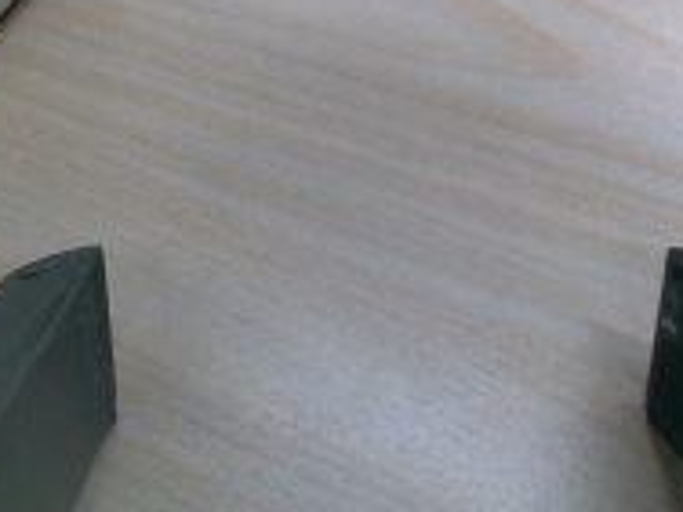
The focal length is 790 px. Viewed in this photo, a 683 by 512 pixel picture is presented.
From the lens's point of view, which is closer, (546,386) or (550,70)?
(546,386)

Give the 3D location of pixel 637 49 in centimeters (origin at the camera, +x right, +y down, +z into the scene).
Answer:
(5.6, -3.9, 15.1)

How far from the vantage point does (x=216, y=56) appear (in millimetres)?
147

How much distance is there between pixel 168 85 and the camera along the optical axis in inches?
5.68

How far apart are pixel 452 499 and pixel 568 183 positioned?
0.058 m

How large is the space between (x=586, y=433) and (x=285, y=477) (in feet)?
0.145

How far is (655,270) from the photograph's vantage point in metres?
0.129

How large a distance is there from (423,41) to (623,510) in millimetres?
88

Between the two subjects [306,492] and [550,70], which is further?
[550,70]

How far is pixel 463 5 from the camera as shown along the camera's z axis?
0.154m

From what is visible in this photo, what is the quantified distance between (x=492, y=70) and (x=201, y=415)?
82mm

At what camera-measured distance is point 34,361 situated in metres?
0.072

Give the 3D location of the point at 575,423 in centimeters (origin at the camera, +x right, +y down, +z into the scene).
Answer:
(3.4, 2.4, 11.7)

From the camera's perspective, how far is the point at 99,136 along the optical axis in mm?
139

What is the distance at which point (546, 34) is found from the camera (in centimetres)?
15.2

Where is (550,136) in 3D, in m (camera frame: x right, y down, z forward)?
(0.037, -0.021, 0.141)

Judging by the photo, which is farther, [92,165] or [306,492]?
[92,165]

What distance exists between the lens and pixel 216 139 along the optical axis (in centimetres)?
13.9

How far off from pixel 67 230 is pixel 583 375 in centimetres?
8.6

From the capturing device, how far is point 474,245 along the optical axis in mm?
131
